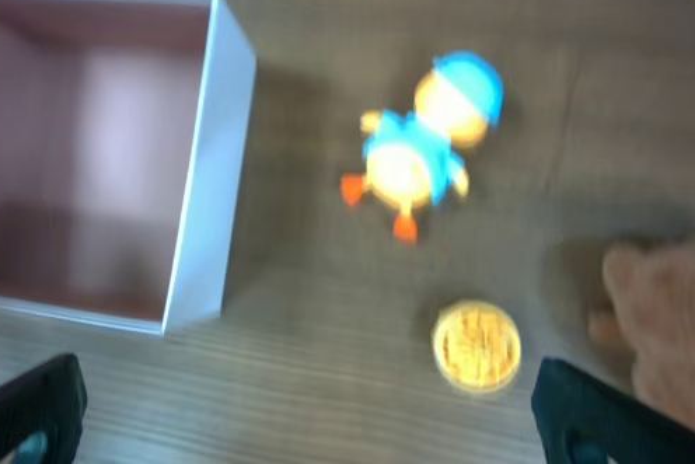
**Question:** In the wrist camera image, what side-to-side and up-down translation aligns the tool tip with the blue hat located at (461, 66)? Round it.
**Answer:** Jog 4 in right and 1 in up.

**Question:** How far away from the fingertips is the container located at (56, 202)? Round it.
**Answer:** Estimated at 13 in.

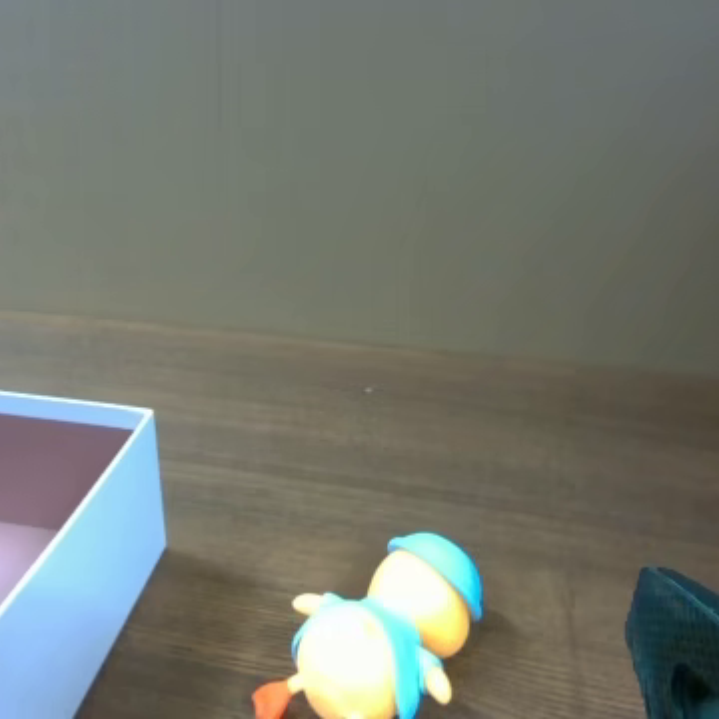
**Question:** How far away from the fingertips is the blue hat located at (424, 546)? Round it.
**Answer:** Estimated at 9 in.

